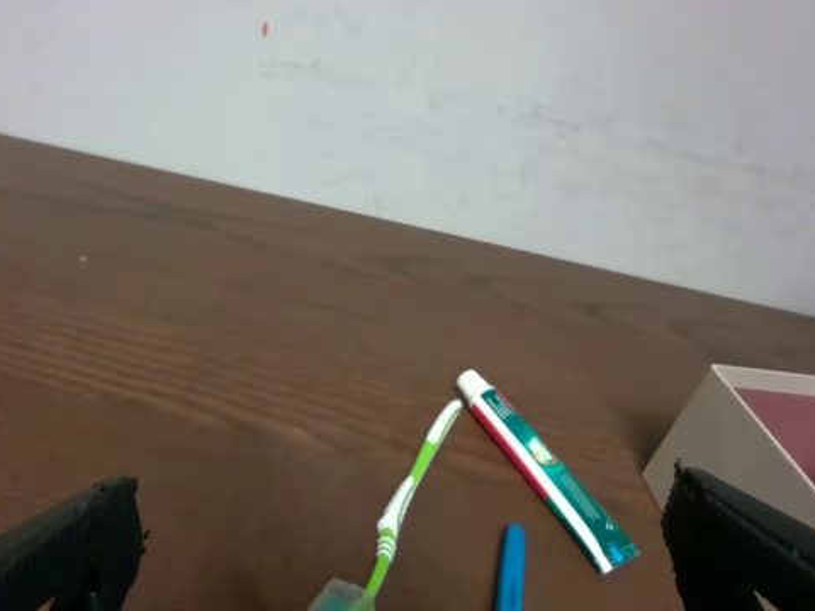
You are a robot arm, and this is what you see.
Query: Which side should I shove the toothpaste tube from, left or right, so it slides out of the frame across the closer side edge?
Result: Left.
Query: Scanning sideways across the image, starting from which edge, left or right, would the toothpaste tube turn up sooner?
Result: Right.
